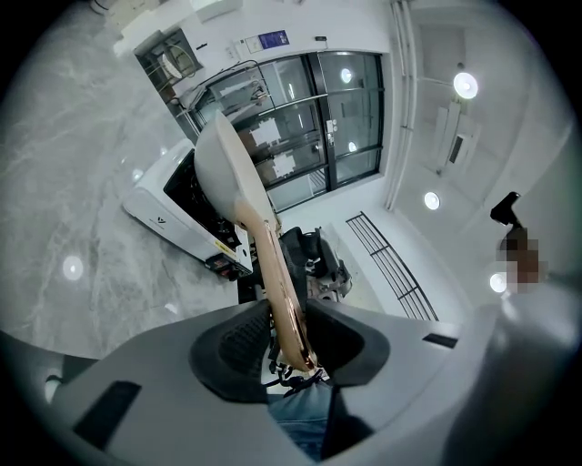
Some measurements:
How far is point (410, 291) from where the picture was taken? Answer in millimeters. 2807 mm.
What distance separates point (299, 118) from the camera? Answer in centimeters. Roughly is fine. 237 cm.
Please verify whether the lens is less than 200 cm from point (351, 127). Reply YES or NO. NO.
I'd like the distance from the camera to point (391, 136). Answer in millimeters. 2757 mm.
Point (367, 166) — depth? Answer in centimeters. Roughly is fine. 380 cm.
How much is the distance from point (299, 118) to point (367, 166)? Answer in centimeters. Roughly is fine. 273 cm.
